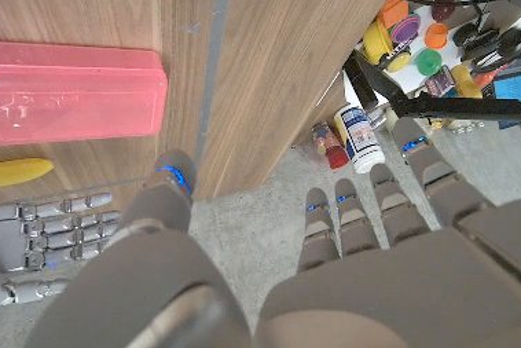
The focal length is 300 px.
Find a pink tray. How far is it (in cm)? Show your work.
Pixel: (47, 94)
Edges: (55, 141), (60, 46)
Apparent size = √((60 − 55)² + (141 − 46)²) = 95 px
Physical size ≈ 11.6 cm
Depth = focal length × physical size / apparent size = 300 × 11.6 / 95 = 36.6 cm
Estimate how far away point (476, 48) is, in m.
0.977
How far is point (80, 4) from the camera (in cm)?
32.8
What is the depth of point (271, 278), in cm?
96.5
